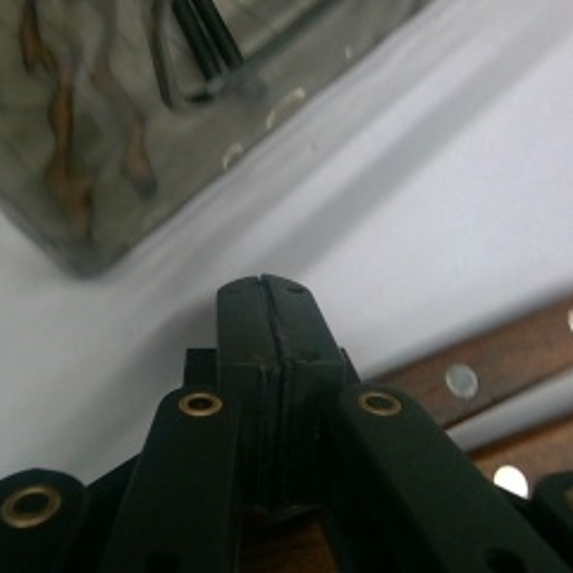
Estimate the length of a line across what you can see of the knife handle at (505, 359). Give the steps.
True size: about 1.3 cm
Edges: (494, 331), (518, 391)
Size in pixels = sqrt((518 - 494)^2 + (391 - 331)^2) = 65 px
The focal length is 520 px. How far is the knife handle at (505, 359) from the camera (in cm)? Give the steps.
Depth = focal length * true size / size in pixels = 520 * 1.3 / 65 = 10.4 cm
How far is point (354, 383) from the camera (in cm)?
8.1
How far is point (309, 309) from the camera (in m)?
0.089
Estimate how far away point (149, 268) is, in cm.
12.3
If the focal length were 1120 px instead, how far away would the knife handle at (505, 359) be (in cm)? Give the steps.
Depth = focal length * true size / size in pixels = 1120 * 1.3 / 65 = 22.4 cm
